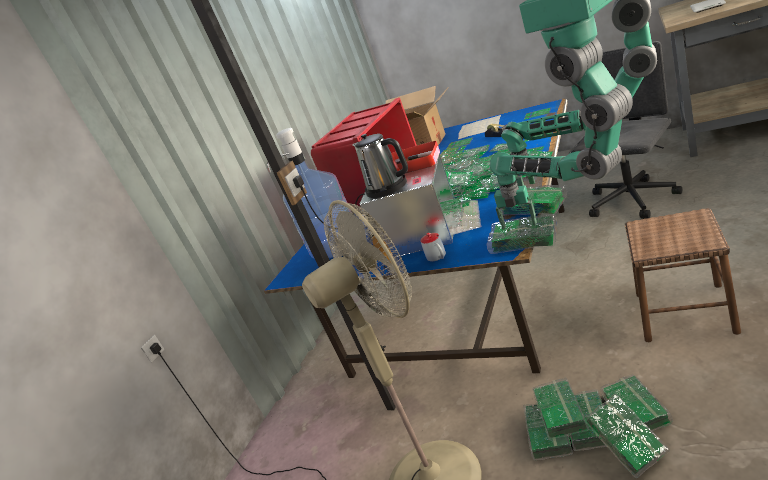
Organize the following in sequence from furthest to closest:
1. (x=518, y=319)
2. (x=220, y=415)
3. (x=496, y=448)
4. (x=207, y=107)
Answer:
(x=207, y=107)
(x=220, y=415)
(x=518, y=319)
(x=496, y=448)

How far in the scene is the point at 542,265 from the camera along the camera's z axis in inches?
125.35

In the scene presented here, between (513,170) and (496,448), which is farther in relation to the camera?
(496,448)

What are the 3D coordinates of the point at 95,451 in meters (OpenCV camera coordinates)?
(-1.082, 0.794, 2.044)

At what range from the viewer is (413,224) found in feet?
7.326

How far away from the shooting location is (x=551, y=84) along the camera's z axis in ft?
14.116

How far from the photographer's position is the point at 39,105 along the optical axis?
6.684 ft

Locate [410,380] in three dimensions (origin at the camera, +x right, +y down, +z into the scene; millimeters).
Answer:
(132, 701, 2717)

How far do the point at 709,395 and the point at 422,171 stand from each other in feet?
4.570

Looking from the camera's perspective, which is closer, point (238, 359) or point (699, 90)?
point (238, 359)

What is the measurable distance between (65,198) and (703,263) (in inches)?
106.62

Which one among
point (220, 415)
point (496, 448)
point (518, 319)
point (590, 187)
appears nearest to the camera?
point (496, 448)

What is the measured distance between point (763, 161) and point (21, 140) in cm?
385.6

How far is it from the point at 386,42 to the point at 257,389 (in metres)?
3.063

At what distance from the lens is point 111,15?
2369mm

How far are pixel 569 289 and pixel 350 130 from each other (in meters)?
1.435

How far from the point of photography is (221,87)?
2920 millimetres

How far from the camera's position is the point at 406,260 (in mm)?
2261

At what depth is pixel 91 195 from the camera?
2173 mm

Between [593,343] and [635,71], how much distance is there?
1.235m

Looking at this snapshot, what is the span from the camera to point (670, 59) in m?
3.937

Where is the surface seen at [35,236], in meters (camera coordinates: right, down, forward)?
(-1.253, -0.013, 1.959)

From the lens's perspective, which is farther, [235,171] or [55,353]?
[235,171]
